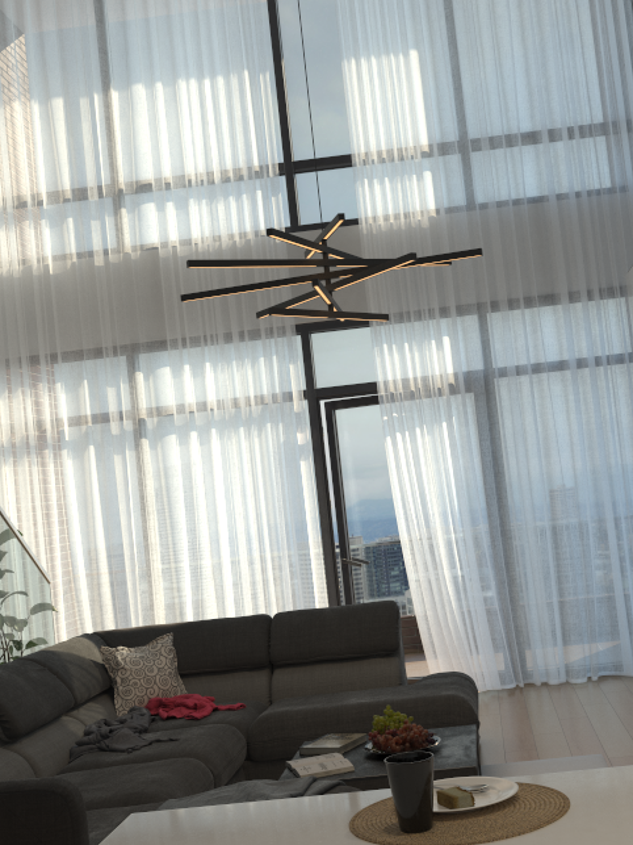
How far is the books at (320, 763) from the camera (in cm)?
421.1
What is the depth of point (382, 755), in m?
4.339
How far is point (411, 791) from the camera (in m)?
1.501
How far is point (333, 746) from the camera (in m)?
4.521
